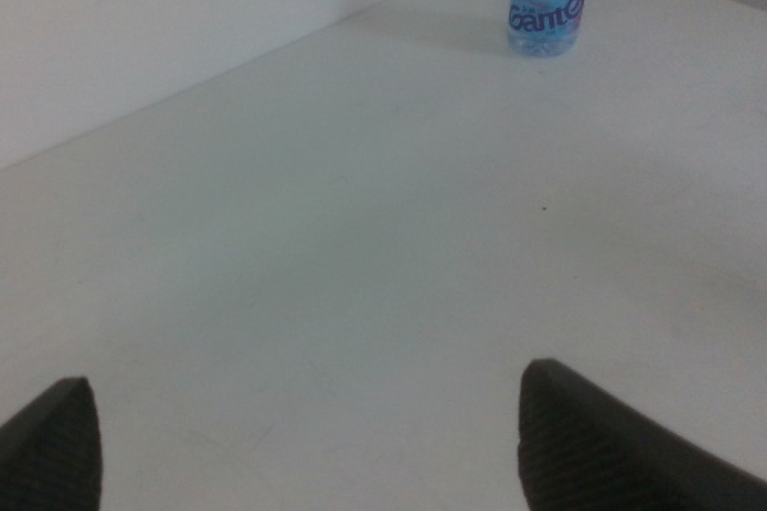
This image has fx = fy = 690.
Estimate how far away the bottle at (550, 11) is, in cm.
60.3
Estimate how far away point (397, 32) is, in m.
0.739
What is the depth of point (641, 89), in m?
0.598
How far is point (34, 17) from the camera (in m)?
0.558
